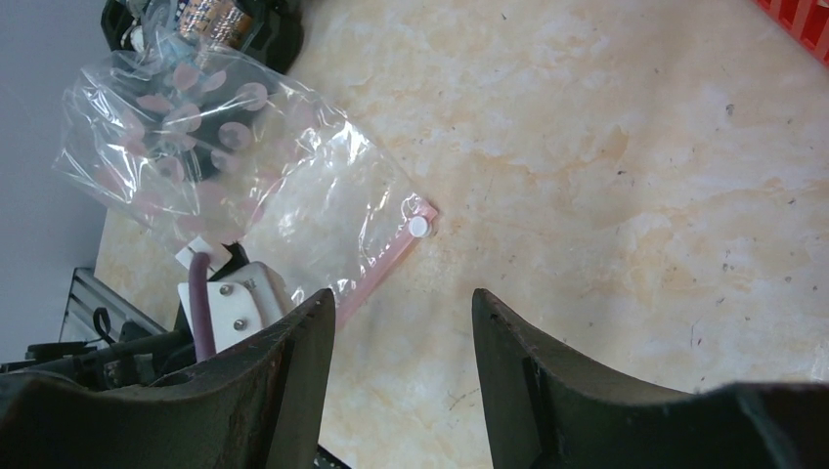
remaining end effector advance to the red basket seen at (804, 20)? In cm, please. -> Approximately 10.8 centimetres.
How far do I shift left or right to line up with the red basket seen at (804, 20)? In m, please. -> Maybe 0.173 metres right.
